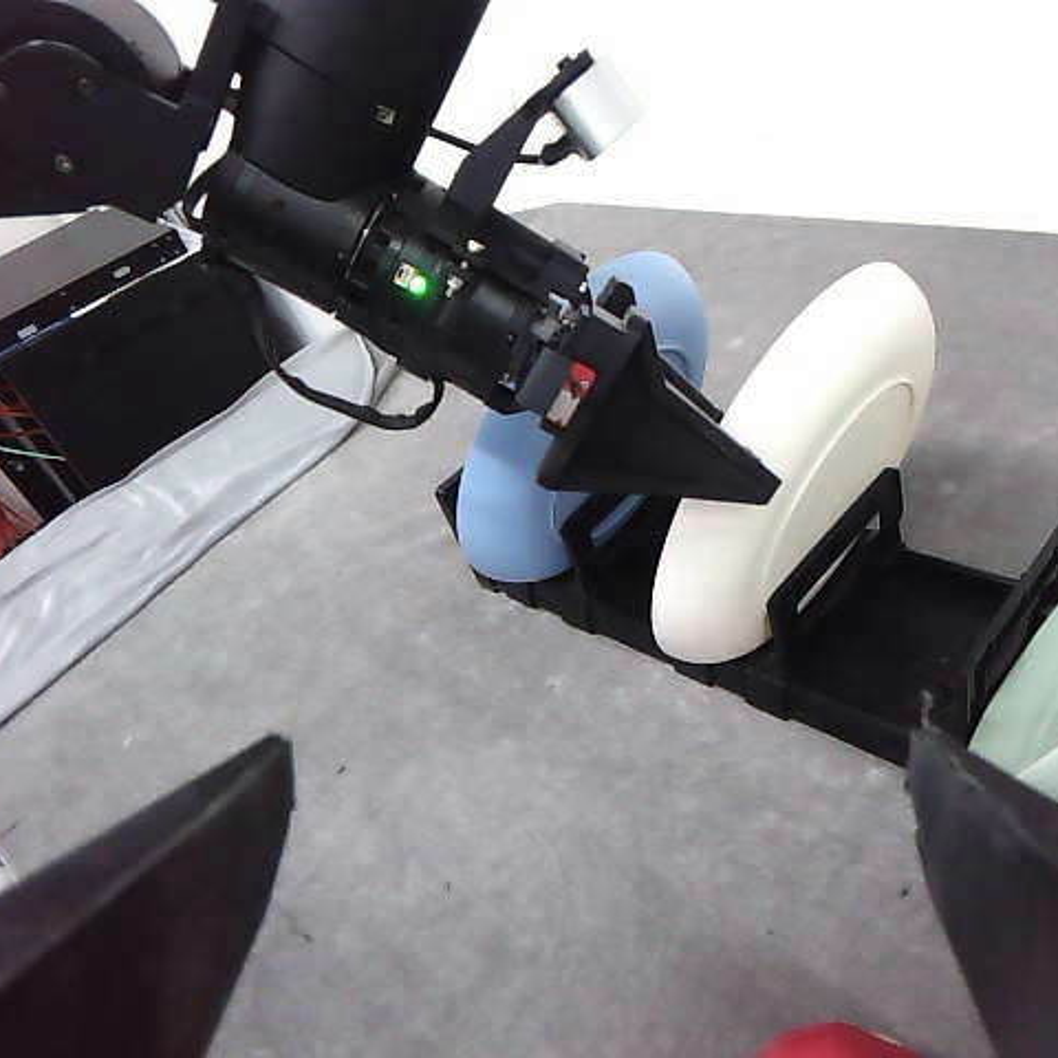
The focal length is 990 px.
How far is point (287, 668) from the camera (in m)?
0.626
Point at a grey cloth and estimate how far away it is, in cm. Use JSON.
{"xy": [563, 849], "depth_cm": 46.1}
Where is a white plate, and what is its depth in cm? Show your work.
Pixel: (827, 408)
Edge pixels: (657, 640), (920, 294)
Apparent size = sqrt((920 - 657)**2 + (640 - 294)**2) = 435 px
Actual size ~ 17.9 cm
Depth = focal length * actual size / apparent size = 990 * 17.9 / 435 = 40.7 cm
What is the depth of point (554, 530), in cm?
51.7
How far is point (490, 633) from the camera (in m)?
0.595
